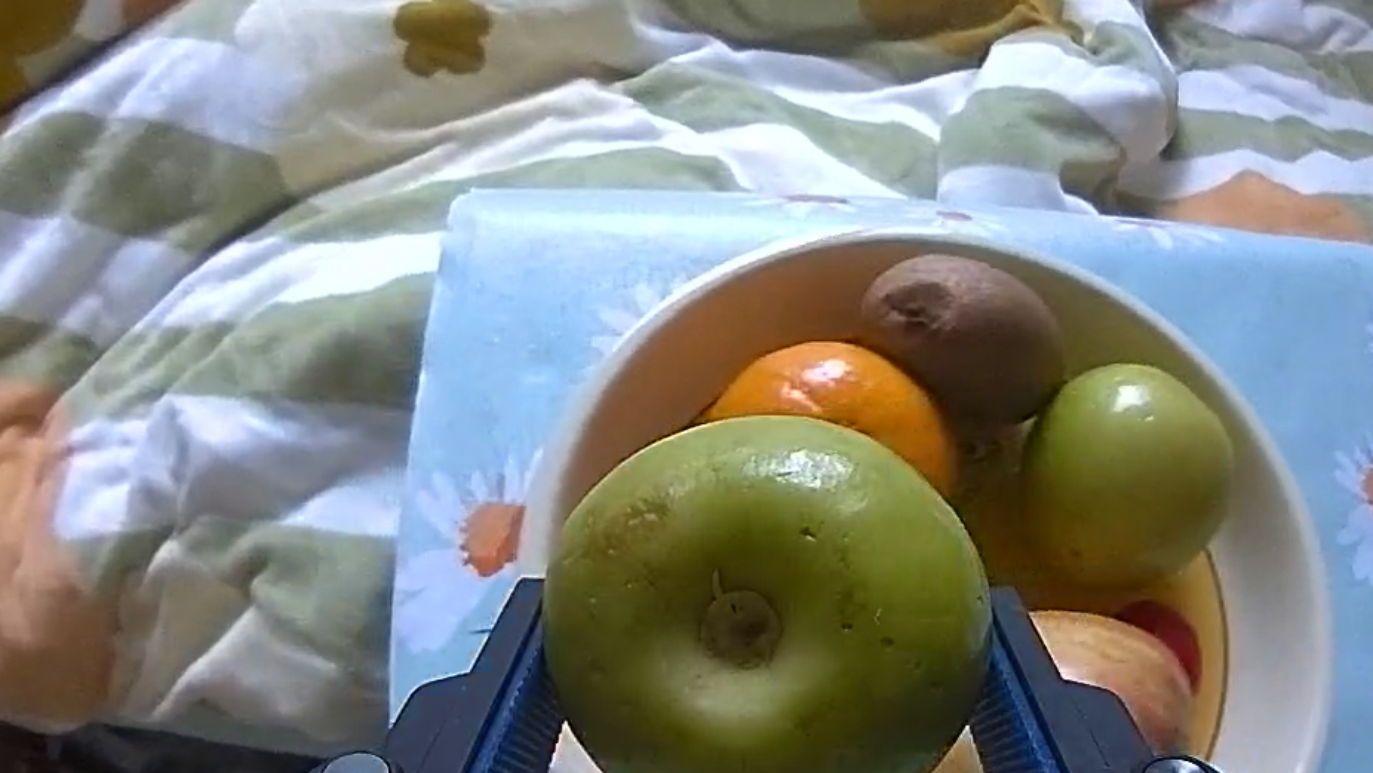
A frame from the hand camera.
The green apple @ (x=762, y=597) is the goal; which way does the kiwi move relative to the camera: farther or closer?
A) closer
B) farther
A
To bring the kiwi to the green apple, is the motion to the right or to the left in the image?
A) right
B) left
B
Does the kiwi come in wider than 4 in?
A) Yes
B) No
B
